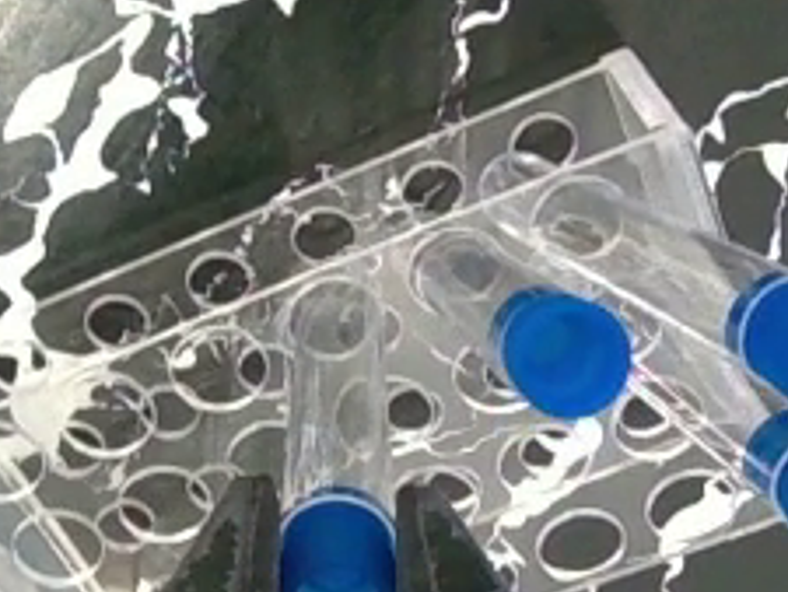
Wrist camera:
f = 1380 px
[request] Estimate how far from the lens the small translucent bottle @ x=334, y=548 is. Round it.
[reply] Approximately 14 cm.
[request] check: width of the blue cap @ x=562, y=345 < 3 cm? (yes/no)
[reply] Yes.
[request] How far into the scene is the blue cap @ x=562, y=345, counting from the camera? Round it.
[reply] Approximately 14 cm.
